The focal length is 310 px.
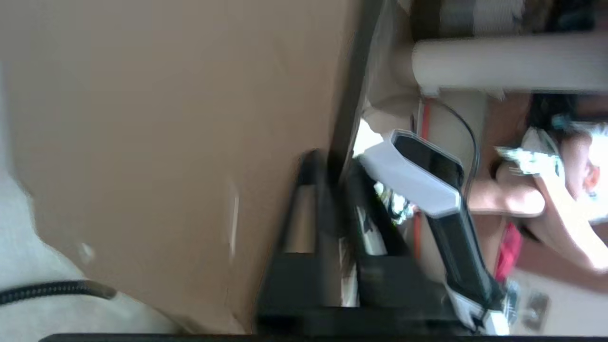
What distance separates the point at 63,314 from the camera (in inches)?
20.14

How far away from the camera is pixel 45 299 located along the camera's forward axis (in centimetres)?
49.0

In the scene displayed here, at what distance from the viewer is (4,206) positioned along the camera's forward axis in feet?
1.455

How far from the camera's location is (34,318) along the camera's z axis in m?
0.481

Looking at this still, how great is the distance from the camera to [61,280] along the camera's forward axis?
50.4 centimetres

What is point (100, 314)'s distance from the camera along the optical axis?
554 millimetres

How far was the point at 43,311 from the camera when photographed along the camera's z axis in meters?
0.490
